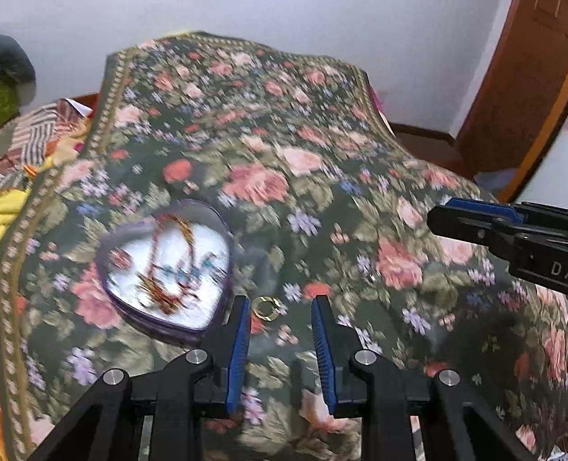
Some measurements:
**Question:** Please identify which of the purple heart-shaped box seen at (167, 267) and the floral bedspread seen at (327, 160) is nearest the camera.
A. the floral bedspread
B. the purple heart-shaped box
**Answer:** B. the purple heart-shaped box

**Question:** Please identify which of the spot at (50, 193) and the spot at (137, 362) is nearest the camera.
A. the spot at (137, 362)
B. the spot at (50, 193)
**Answer:** A. the spot at (137, 362)

**Question:** Please identify which of the spot at (263, 152) and the spot at (446, 130) is nearest the camera.
A. the spot at (446, 130)
B. the spot at (263, 152)
**Answer:** B. the spot at (263, 152)

**Question:** Please identify which of the spot at (186, 193) and the spot at (380, 350) is nearest the camera.
A. the spot at (380, 350)
B. the spot at (186, 193)
**Answer:** A. the spot at (380, 350)

**Question:** Please tell me the depth of the spot at (111, 188) as seen from the camera.
A. 5 inches
B. 9 inches
**Answer:** B. 9 inches

